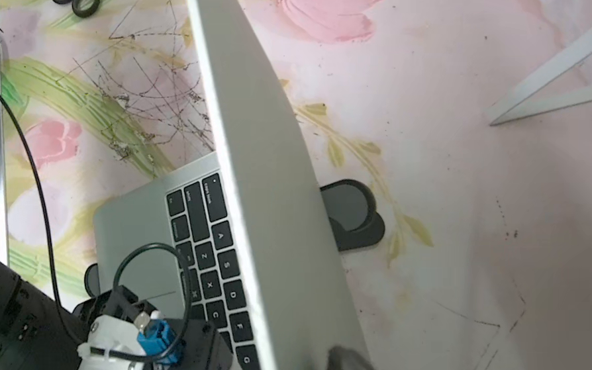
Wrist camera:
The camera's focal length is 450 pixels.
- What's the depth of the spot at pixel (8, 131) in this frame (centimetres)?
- It's about 41.0 centimetres away.
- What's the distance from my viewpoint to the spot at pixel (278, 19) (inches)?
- I'd estimate 18.4 inches.
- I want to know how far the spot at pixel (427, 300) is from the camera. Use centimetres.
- Around 41.7 centimetres.
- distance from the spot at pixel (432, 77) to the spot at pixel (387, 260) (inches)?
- Best guess: 6.6 inches.
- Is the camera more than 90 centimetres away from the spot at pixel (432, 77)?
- no
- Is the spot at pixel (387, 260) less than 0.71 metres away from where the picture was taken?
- yes
